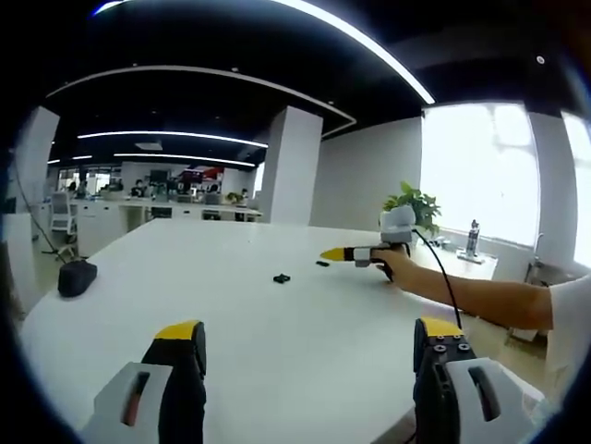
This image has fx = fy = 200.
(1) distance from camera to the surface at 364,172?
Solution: Around 303 centimetres.
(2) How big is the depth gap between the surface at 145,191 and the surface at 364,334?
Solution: by 418 centimetres
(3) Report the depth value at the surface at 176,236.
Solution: It's 55 centimetres away.
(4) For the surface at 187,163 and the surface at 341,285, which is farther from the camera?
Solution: That would be the surface at 187,163.
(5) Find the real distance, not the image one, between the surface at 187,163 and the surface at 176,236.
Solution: 596 centimetres
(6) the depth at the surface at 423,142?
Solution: It's 211 centimetres away.
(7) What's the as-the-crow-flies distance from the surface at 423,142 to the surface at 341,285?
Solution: Best guess: 270 centimetres.
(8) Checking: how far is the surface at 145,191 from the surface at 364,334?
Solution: Estimated: 658 centimetres.
